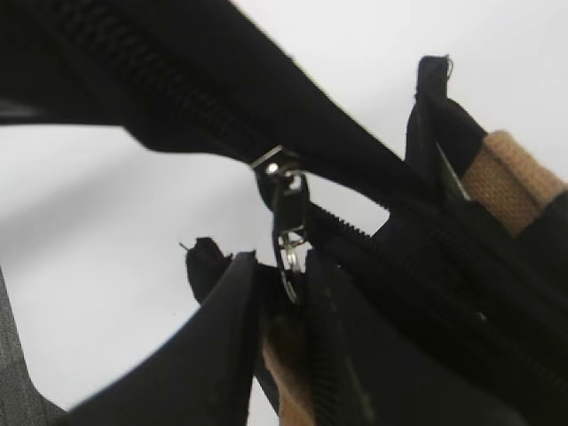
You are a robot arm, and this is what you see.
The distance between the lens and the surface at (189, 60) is 7.3 centimeters.
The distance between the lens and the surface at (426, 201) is 12.0 centimeters.
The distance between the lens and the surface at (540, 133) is 30.9 centimeters.
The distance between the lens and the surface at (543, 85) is 32.3 centimeters.
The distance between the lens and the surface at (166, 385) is 6.3 centimeters.
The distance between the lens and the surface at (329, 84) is 36.1 centimeters.
